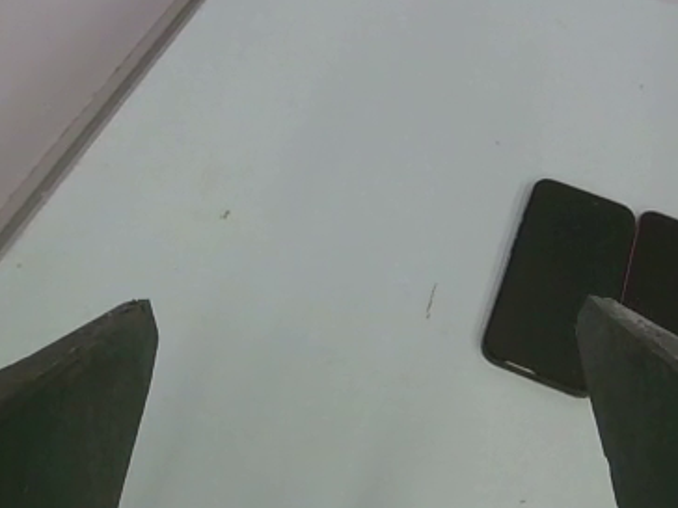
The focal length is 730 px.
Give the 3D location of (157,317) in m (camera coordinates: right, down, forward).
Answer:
(-0.104, 0.036, 0.428)

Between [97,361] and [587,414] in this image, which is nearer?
[97,361]

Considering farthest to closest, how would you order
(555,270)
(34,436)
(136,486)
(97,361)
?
(555,270) → (136,486) → (97,361) → (34,436)

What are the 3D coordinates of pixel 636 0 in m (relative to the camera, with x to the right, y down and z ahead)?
(0.272, -0.232, 0.639)

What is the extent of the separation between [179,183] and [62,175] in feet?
0.265

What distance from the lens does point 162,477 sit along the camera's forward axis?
0.378 m

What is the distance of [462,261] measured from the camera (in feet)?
1.526

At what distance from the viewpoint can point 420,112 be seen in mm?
538

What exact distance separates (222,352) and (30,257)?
5.24 inches

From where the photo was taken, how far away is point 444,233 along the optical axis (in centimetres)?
47.7

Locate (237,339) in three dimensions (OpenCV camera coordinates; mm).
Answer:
(-58, 49, 424)

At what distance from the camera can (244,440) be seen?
39.1 cm

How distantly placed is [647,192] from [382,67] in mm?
220

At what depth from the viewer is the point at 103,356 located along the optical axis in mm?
123

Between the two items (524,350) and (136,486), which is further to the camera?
(524,350)

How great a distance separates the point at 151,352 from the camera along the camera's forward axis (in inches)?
5.92

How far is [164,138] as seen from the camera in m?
0.507

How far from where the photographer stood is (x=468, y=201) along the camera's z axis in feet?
1.617

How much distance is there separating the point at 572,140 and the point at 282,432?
307mm

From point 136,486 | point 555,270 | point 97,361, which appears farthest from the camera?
point 555,270

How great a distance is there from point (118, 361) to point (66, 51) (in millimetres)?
451

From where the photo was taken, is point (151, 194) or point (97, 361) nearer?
point (97, 361)

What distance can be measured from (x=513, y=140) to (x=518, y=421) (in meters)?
0.218
